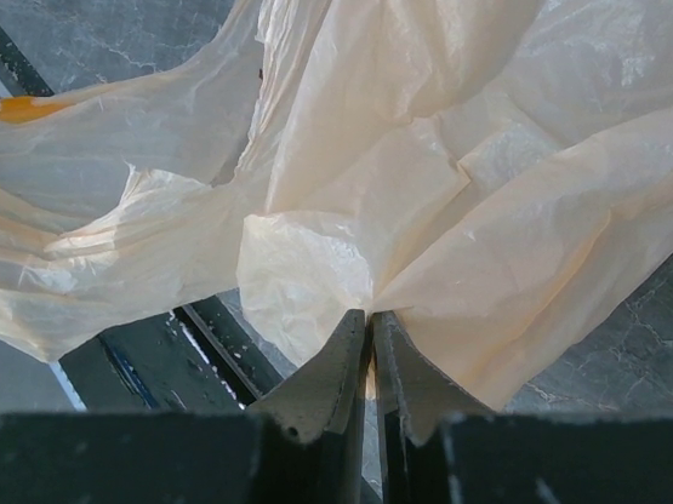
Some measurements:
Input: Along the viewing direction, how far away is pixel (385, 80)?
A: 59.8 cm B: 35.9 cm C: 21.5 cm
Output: C
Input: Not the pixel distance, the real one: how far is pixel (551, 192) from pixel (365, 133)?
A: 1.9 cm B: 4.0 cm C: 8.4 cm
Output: C
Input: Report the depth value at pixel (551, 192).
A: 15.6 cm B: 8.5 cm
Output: A
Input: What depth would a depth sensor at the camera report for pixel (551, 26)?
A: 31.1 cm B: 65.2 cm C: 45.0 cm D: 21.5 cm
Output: D
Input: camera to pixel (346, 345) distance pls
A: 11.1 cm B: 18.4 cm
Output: A
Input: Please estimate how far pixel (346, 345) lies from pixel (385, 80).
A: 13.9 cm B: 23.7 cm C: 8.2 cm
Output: A
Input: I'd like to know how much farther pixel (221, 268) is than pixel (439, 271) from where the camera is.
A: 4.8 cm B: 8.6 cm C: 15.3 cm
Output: B
